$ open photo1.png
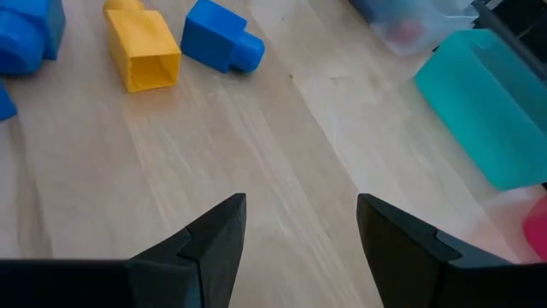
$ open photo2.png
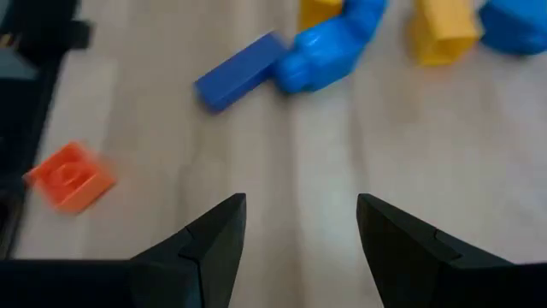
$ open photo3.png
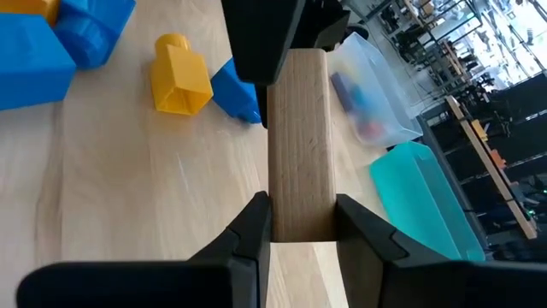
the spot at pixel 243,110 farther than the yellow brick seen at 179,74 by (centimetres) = 6
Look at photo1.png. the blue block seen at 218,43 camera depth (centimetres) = 20
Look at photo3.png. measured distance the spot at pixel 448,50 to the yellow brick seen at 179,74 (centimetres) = 504
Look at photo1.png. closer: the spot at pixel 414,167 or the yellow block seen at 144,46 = yellow block seen at 144,46
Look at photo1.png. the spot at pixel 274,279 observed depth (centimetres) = 16
